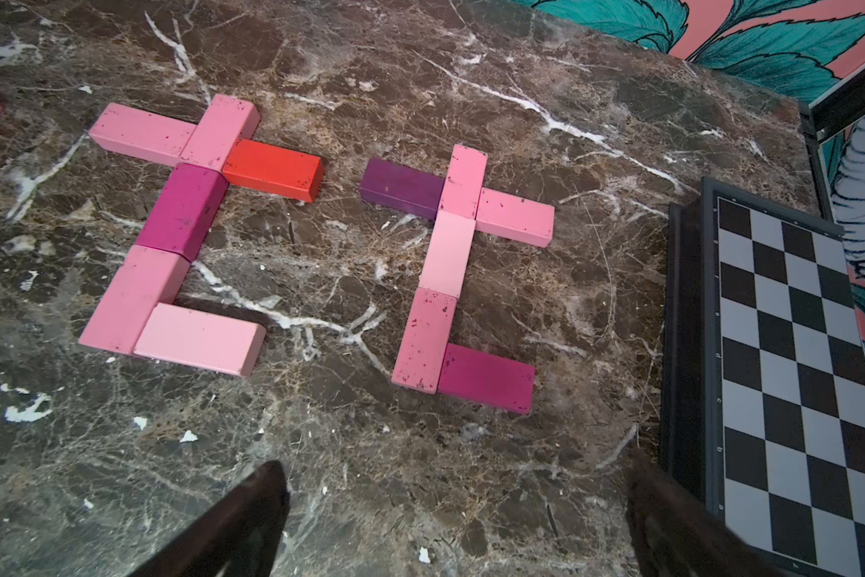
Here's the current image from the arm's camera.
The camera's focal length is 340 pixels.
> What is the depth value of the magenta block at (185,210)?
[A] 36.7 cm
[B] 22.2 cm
[B]
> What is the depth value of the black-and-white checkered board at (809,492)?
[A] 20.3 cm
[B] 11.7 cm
[A]
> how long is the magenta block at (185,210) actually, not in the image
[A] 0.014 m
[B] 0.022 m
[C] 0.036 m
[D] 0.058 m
[D]
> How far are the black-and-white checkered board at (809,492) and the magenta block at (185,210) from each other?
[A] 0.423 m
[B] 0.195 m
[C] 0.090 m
[A]
